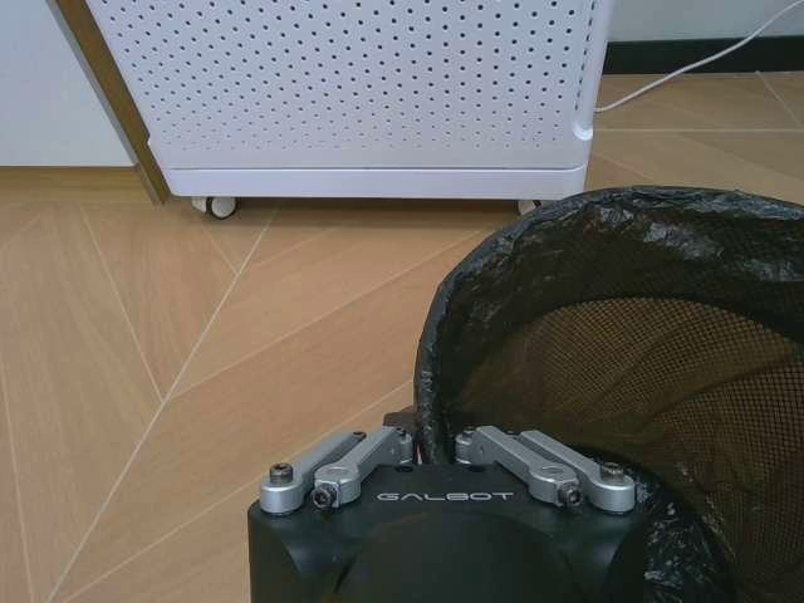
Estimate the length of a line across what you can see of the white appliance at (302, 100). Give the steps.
Actual size ≈ 54.9 cm
Edges: (135, 100), (596, 100)
Size in pixels = 596 − 135 = 461 px
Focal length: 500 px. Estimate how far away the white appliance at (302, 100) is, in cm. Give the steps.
Depth = focal length × actual size ÷ size in pixels = 500 × 54.9 ÷ 461 = 59.5 cm
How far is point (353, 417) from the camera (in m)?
0.50
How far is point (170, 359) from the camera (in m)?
0.57
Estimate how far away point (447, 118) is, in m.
0.58
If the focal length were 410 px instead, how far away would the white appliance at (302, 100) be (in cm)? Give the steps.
Depth = focal length × actual size ÷ size in pixels = 410 × 54.9 ÷ 461 = 48.8 cm
